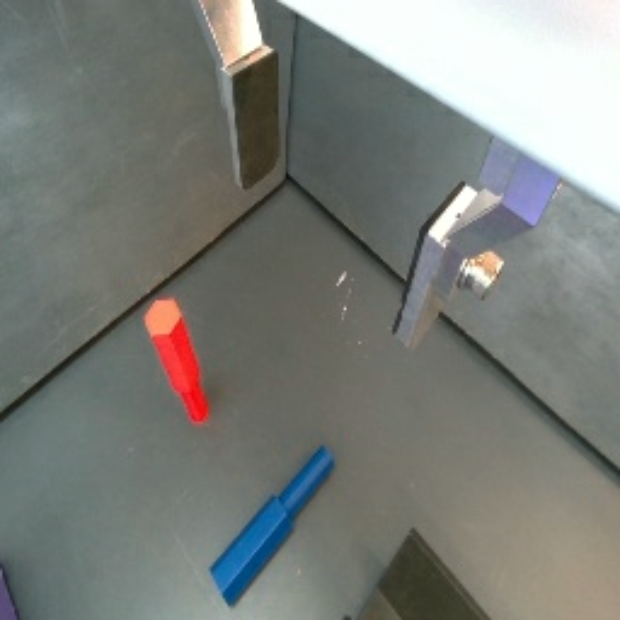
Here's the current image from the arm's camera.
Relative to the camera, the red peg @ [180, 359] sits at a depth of 24cm.
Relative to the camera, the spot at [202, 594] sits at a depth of 25cm.
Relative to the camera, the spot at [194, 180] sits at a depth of 38cm.
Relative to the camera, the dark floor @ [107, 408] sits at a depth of 31cm.
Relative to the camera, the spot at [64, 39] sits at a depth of 31cm.
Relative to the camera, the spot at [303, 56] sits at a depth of 43cm.
